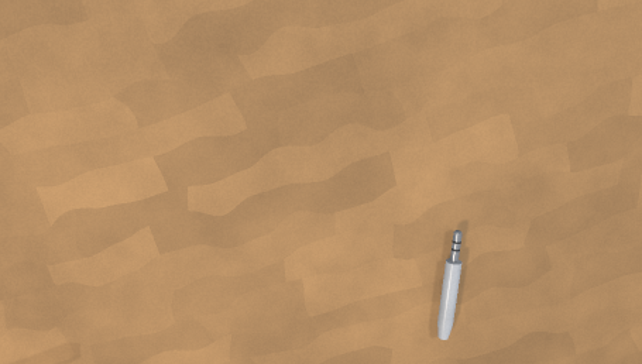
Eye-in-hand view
Of the two, the spot at x=147, y=45 and the spot at x=635, y=320, the farther is the spot at x=635, y=320.
The camera is separated from the plug at x=450, y=288 by 291mm.
The spot at x=299, y=268 sits 283mm from the camera.
By my estimate, the spot at x=371, y=19 is 256mm from the camera.
By my estimate, the spot at x=127, y=129 is 252mm from the camera.
By my estimate, the spot at x=342, y=280 is 288mm from the camera.
The real-world distance between the plug at x=450, y=288 and the spot at x=635, y=320 is approximately 94mm.
From the viewpoint of this photo, the spot at x=102, y=275 is 268mm away.
